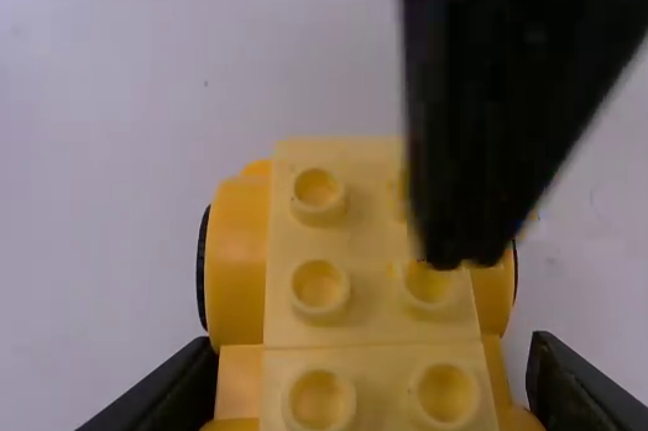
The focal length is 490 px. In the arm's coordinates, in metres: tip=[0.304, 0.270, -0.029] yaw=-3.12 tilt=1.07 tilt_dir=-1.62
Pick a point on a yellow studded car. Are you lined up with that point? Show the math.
Yellow studded car: at (370, 310)
Spot straight below the gripper: (372, 363)
Offset right in the image: about -0.004 m
Offset up in the image: about -0.001 m
Image right, in the arm's axes = (cos(yaw), sin(yaw)) = (cos(-3.12), sin(-3.12)) = (-1.000, -0.022)
Image up, in the arm's axes = (-sin(yaw), cos(yaw)) = (0.022, -1.000)
Move = offset right * image right + offset up * image up = -0.004 * (-1.000, -0.022) + (-0.001) * (0.022, -1.000) = (0.004, 0.001) m
Goal = tip + move = (0.304, 0.270) + (0.004, 0.001) = (0.308, 0.271) m
Distance to move = sqrt(0.004^2 + 0.001^2) = 0.004 m
Lined up (within 0.02 m)? 0.004 < 0.02, so yes
